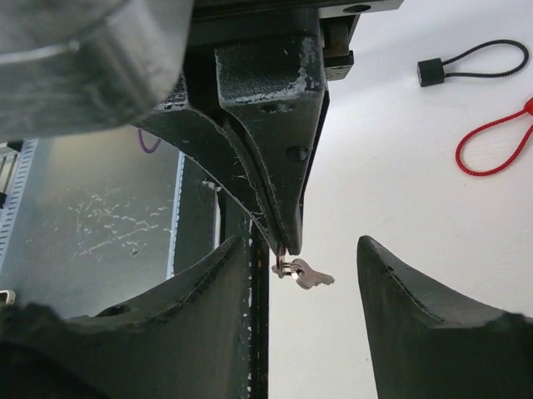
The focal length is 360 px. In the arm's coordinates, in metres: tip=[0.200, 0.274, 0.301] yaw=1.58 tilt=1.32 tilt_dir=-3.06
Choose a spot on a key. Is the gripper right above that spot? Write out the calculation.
Key: at (309, 278)
Going straight down, the gripper lands at: (375, 316)
Error right in the picture ≈ -0.004 m
Error up in the picture ≈ -0.008 m, after correcting for the viewing angle (in raw pixels, the point is above the landing spot)
Picture right, in the arm's axes = (cos(yaw), sin(yaw)) = (cos(1.58), sin(1.58)) = (-0.009, 1.000)
Picture up, in the arm's axes = (-sin(yaw), cos(yaw)) = (-1.000, -0.009)
Move = error right × picture right + error up × picture up = -0.004 × (-0.009, 1.000) + (-0.008) × (-1.000, -0.009) = (0.008, -0.004) m
Target = tip + move = (0.200, 0.274) + (0.008, -0.004) = (0.208, 0.270) m
Distance to move = √(0.008² + (-0.004)²) = 0.009 m
Lined up (within 0.02 m)? 0.009 < 0.02, so yes
